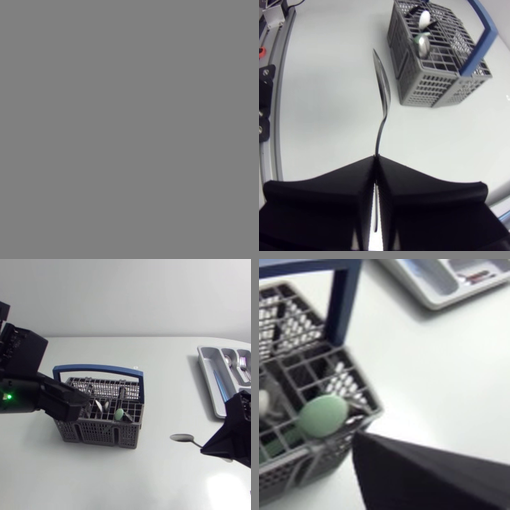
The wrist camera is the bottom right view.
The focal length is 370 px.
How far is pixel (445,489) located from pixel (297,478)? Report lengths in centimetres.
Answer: About 25.8 cm, straight-line.
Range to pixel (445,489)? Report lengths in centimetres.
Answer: Its depth is about 6.8 cm.
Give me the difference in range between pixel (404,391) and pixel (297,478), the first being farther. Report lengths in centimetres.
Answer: Something like 13.7 cm.
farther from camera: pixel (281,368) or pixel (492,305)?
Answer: Pixel (492,305) is the more distant one.
